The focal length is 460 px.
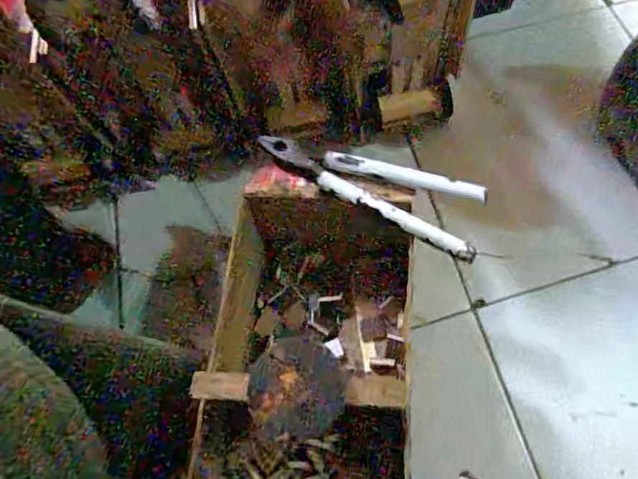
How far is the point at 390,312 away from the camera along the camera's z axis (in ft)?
1.539

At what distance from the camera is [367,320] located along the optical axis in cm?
47.6

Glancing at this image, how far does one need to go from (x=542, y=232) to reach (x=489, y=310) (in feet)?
0.400

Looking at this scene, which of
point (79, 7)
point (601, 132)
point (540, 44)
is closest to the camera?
point (79, 7)

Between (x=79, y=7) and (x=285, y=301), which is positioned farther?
(x=285, y=301)

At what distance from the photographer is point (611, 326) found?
49.9cm

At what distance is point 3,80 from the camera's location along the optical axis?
430 mm

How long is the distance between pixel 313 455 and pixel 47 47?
1.352 feet

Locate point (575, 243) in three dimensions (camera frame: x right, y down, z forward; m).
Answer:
(0.317, 0.005, 0.533)

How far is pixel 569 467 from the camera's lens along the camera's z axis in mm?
467

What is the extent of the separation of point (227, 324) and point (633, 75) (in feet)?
1.774

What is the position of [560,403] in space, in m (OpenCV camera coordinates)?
(0.260, 0.175, 0.484)

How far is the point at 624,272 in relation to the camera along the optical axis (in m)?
0.513

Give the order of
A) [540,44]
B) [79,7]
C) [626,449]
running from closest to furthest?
[79,7]
[626,449]
[540,44]

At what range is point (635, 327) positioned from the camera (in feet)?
1.614

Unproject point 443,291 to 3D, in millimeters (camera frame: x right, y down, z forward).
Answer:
(150, 60, 538)

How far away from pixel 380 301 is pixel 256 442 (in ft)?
0.542

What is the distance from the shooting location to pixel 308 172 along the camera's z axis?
1.360 ft

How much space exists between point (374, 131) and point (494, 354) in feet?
0.988

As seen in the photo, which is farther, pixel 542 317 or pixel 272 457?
pixel 542 317

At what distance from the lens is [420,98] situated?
1.751 feet

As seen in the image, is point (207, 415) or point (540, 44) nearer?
point (207, 415)
